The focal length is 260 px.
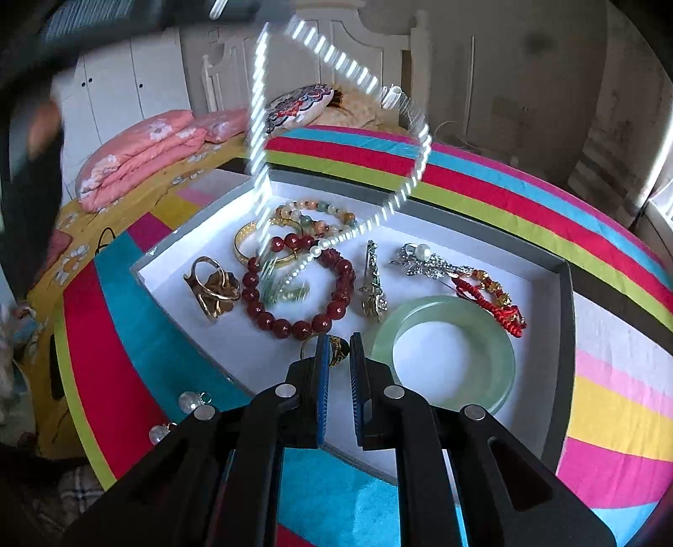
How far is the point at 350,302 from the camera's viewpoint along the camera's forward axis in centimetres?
16.6

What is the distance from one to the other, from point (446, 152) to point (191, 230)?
38.7cm

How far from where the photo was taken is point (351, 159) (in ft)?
1.12

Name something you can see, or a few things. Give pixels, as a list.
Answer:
- tray (565,295)
- jade bangle (445,312)

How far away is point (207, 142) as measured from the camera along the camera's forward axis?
1.08 m

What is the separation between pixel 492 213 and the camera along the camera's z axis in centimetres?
23.9

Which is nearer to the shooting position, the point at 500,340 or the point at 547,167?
the point at 500,340

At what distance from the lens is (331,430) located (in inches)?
4.50

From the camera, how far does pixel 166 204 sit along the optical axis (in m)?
0.30

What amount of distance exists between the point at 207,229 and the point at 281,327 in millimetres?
135

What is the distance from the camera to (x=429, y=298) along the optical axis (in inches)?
5.54

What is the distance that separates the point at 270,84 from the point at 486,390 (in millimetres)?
1591

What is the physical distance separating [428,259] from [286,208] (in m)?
0.14

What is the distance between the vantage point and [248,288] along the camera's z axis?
168 mm

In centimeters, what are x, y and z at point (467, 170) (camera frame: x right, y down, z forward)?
(18.4, -15.4, 31.5)

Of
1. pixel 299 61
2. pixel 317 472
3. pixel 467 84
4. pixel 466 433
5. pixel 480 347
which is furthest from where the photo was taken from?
pixel 299 61

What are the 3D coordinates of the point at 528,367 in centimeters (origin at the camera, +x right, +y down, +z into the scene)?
(11.7, 5.5, 12.2)

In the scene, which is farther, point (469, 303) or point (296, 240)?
point (296, 240)
